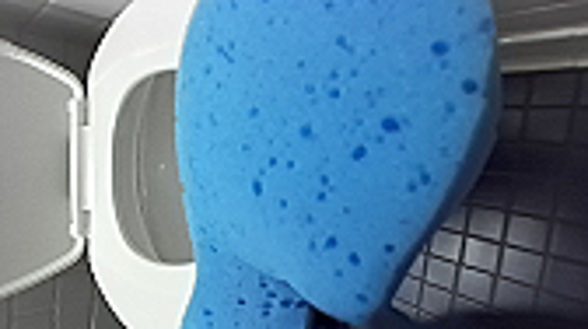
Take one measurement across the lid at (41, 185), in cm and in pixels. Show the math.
Actual size ≈ 31.2 cm
Opposite edges: (41, 278), (42, 61)
Size in the image = √((42 - 41)² + (278 - 61)²) = 217 px
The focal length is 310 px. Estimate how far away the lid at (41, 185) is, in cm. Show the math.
Distance from the camera = focal length × actual size / size in the image = 310 × 31.2 / 217 = 44.6 cm
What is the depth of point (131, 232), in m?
0.420
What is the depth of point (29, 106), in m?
0.438
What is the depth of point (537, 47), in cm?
38.2
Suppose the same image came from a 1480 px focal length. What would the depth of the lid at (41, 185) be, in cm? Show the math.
Distance from the camera = focal length × actual size / size in the image = 1480 × 31.2 / 217 = 212.8 cm
